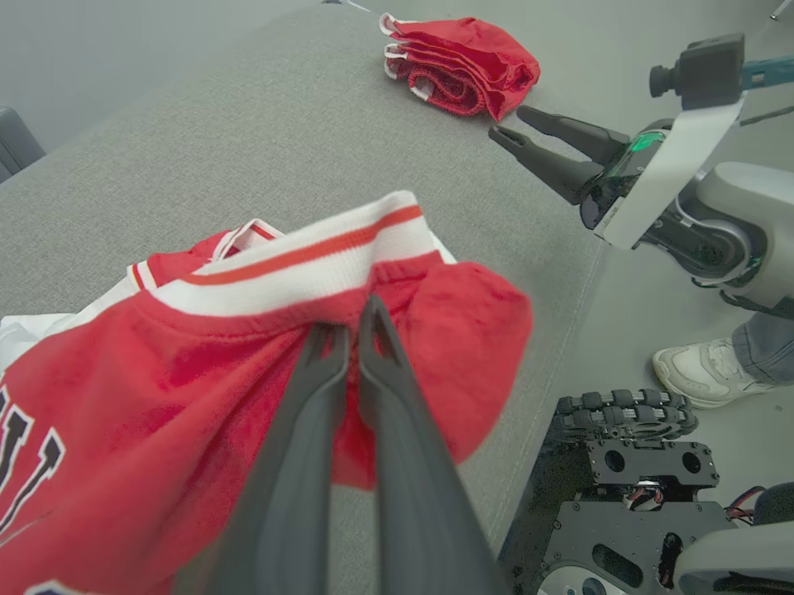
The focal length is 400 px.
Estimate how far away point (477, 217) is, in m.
0.359
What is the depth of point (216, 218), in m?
0.320
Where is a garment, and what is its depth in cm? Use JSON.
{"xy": [467, 69], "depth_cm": 40.2}
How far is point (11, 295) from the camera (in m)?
0.270
